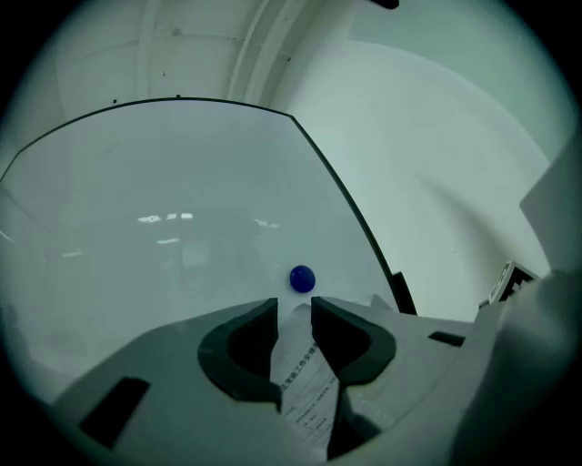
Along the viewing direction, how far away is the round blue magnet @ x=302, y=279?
approx. 0.139 m
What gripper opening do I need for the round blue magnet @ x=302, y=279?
approx. 0.028 m
